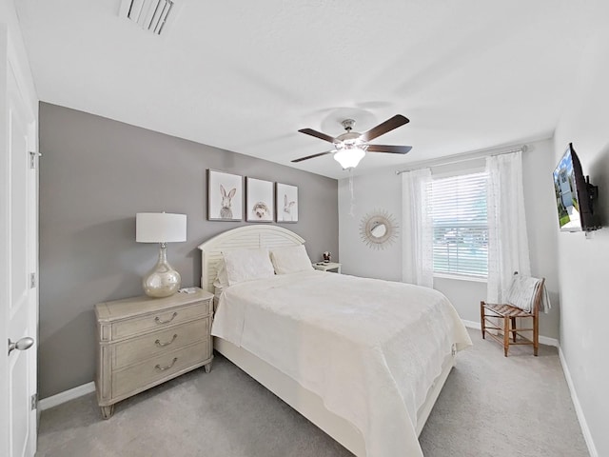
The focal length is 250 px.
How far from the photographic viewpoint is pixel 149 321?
216 centimetres

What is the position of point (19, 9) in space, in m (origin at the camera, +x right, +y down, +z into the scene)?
(-1.45, -1.11, 1.27)

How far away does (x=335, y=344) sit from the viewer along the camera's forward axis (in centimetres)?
157

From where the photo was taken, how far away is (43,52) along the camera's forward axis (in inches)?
61.9

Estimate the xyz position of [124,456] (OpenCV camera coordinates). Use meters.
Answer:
(-1.15, 1.46, 1.60)

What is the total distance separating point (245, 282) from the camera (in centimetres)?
291

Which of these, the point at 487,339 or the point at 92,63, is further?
the point at 487,339

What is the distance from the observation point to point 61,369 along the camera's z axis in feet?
7.07

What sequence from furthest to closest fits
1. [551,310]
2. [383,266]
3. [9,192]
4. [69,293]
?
[383,266], [551,310], [69,293], [9,192]

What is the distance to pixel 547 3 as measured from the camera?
125cm

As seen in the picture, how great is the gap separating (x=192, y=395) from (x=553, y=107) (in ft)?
13.6

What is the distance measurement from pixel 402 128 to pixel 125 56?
2466mm

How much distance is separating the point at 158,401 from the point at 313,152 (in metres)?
3.25

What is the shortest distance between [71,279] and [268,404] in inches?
80.4

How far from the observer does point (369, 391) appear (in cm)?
135

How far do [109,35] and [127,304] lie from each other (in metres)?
2.07

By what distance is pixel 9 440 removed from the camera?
3.43 feet

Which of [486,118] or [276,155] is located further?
[276,155]

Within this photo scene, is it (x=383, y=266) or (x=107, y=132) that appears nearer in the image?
(x=107, y=132)

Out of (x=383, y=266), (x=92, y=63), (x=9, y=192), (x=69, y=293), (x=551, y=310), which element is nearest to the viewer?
(x=9, y=192)

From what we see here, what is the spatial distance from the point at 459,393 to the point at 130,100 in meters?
3.80

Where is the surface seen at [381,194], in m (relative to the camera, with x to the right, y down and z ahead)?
(1.40, -0.62, 4.56)

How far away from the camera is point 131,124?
2.62 metres
